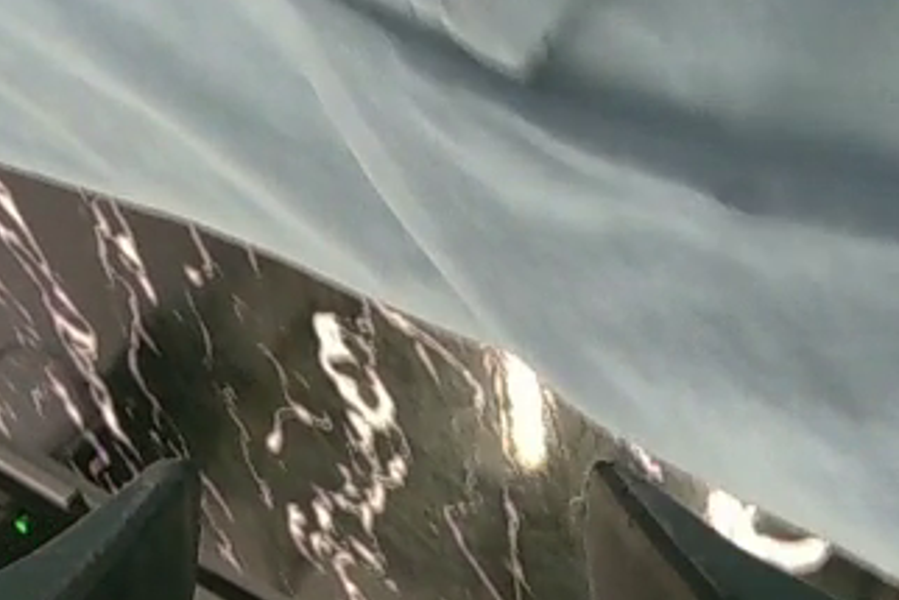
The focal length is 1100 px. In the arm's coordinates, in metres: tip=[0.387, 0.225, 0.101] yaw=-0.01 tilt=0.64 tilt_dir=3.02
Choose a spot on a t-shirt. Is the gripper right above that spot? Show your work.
T-shirt: at (755, 76)
Where the gripper would land: (603, 246)
Error right in the picture: about 0.014 m
Error up in the picture: about 0.031 m
Picture right, in the arm's axes = (cos(yaw), sin(yaw)) = (cos(-0.01), sin(-0.01)) = (1.000, -0.010)
Picture up, in the arm's axes = (-sin(yaw), cos(yaw)) = (0.010, 1.000)
Move = error right * picture right + error up * picture up = 0.014 * (1.000, -0.010) + 0.031 * (0.010, 1.000) = (0.014, 0.031) m
Target = tip + move = (0.387, 0.225) + (0.014, 0.031) = (0.401, 0.256) m
Length of the move = sqrt(0.014^2 + 0.031^2) = 0.034 m
Lined up (within 0.02 m)? 0.034 >= 0.02, so no
